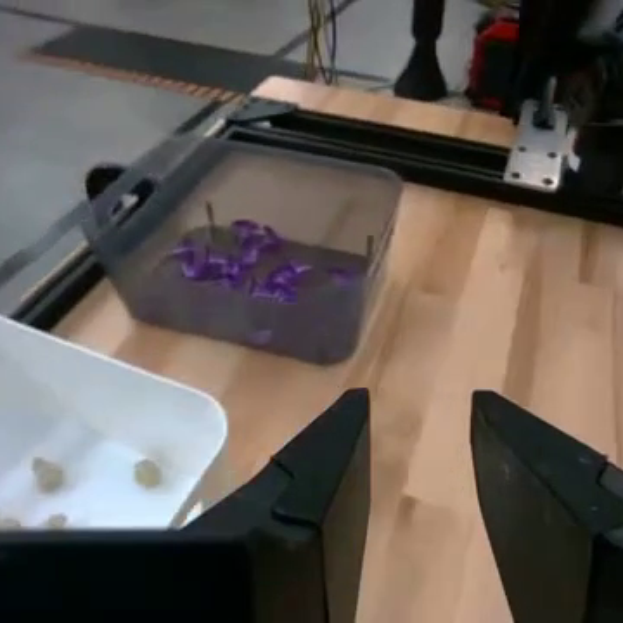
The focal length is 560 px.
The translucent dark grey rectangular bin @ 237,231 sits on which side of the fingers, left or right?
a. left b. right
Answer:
a.
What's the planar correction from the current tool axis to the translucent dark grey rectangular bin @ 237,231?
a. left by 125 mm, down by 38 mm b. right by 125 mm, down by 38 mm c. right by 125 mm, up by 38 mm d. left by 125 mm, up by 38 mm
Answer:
a.
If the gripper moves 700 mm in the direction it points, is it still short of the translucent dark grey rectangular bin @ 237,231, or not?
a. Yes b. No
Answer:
b.
